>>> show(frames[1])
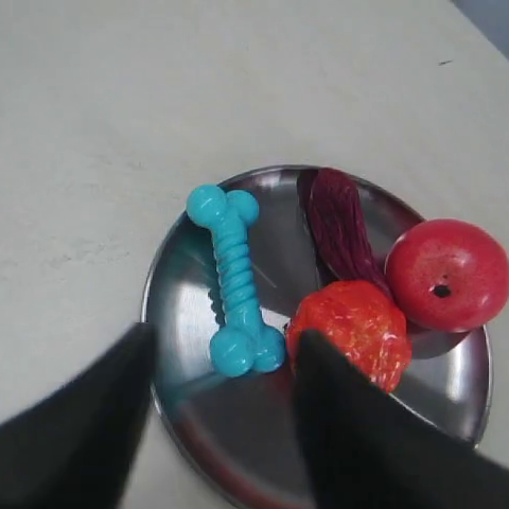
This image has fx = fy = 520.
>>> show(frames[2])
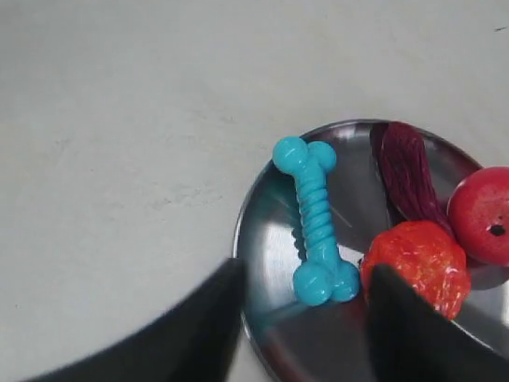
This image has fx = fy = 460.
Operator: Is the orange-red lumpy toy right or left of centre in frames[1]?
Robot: Right.
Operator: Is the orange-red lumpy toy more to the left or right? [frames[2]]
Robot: Right.
